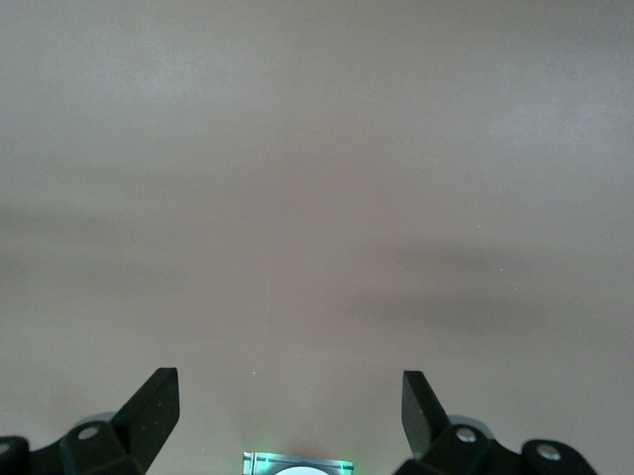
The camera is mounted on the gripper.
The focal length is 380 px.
Would the point at (543, 133) be farther from the viewpoint than the point at (95, 354)?
=> No
How far apart, point to point, are the point at (95, 354) and the point at (543, 133)? Reply in plain English.
=> From the point at (95, 354) to the point at (543, 133) it is 30.3 inches.
Would you say the point at (505, 397) sits under 10 inches away from the camera?
=> No
In this image, is the point at (610, 298) over 50 inches away from the camera?
=> No
What's the distance from my viewpoint to the point at (22, 144)? Reply in plain English.
=> From the look of it, the point at (22, 144) is 21.5 inches from the camera.
